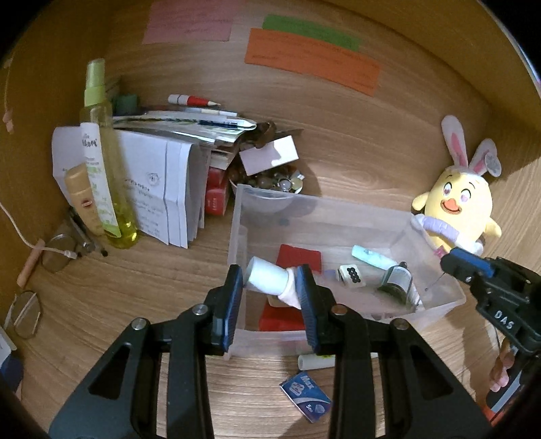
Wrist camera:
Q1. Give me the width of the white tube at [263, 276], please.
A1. 1.8 centimetres

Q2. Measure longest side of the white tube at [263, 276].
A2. 2.5 centimetres

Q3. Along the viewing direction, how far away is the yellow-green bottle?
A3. 13.4 centimetres

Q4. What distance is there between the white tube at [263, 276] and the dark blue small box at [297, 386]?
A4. 11.4 centimetres

